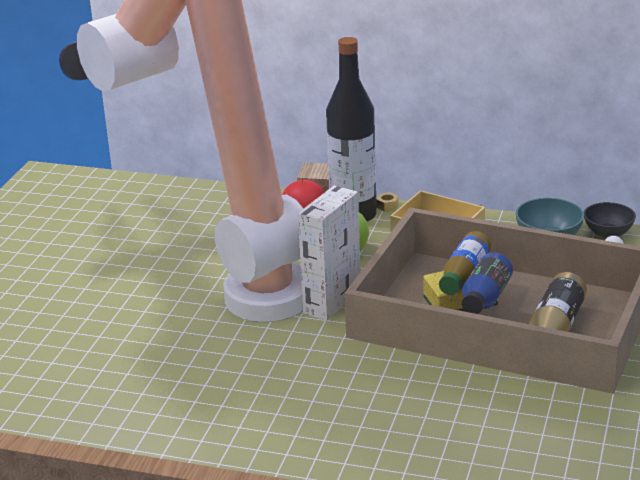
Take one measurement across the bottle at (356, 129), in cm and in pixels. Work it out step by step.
Actual size ≈ 7.3 cm
Edges: (327, 130), (374, 129)
Size in the image = √((374 - 327)² + (130 - 129)²) = 47 px
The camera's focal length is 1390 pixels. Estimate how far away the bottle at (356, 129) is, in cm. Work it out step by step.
Depth = focal length · actual size / size in the image = 1390 · 7.3 / 47 = 215.9 cm
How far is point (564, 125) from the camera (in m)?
2.532
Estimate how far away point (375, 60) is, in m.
2.576
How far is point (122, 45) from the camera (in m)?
1.893
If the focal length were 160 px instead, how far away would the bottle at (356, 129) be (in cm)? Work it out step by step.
Depth = focal length · actual size / size in the image = 160 · 7.3 / 47 = 24.9 cm
